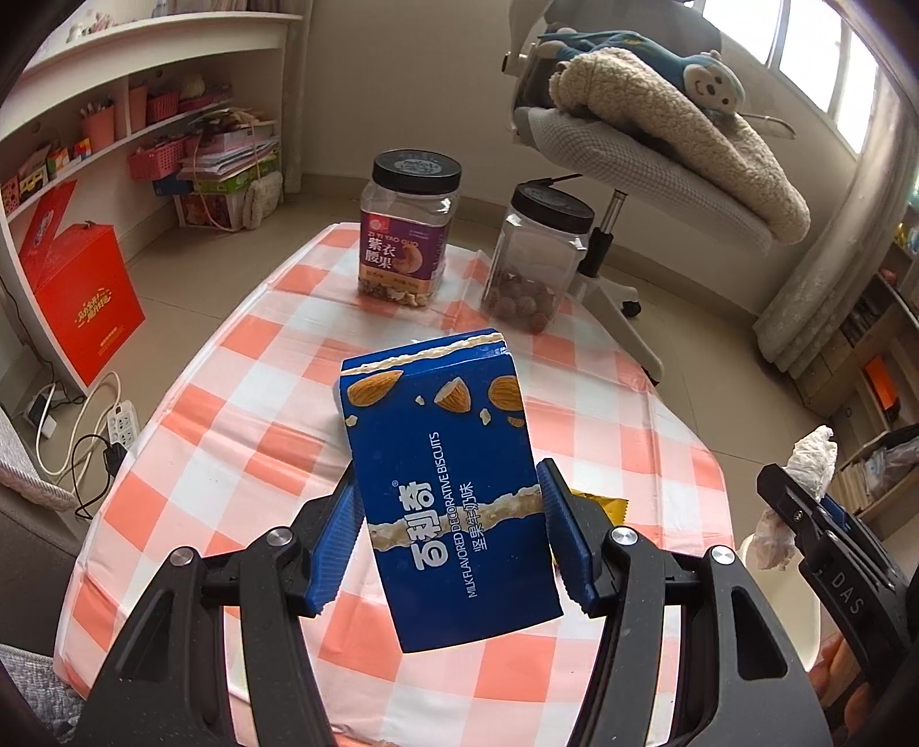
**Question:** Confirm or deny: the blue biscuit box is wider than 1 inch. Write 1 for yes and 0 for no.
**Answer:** 1

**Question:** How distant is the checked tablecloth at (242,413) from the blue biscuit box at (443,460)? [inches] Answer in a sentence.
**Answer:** The checked tablecloth lies at a distance from the blue biscuit box of about 10.4 inches.

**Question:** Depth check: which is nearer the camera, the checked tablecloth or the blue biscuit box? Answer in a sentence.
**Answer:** For the checked tablecloth versus the blue biscuit box, closer to the camera is the blue biscuit box.

